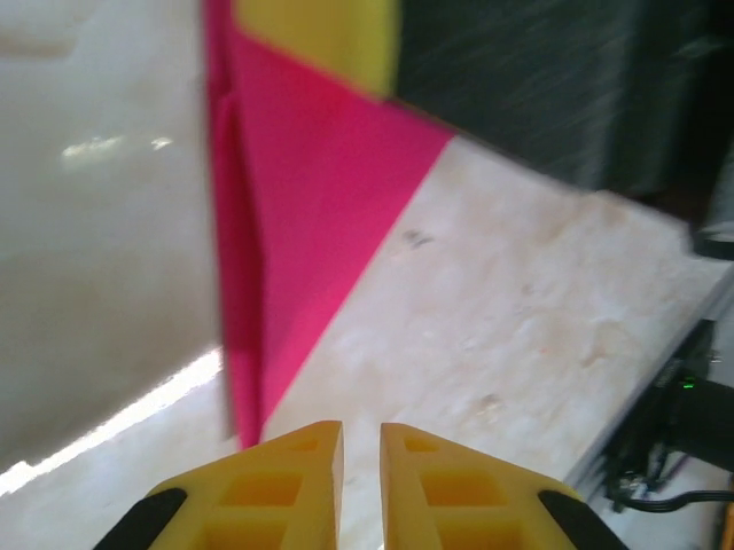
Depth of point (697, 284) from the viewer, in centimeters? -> Somewhere near 38.3 centimeters.
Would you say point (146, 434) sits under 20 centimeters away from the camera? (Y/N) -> Y
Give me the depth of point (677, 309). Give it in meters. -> It's 0.359 meters away.
